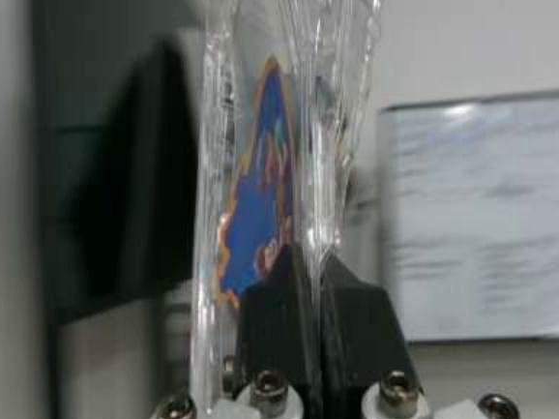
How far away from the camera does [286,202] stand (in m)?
0.157

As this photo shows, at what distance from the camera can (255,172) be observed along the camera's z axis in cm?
17.0

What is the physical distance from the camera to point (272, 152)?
16.5 centimetres

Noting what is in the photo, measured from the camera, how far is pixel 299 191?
0.495ft

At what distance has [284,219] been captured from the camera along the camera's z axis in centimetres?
15.7

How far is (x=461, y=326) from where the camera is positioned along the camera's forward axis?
7.207 feet

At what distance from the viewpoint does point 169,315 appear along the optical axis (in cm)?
113.0
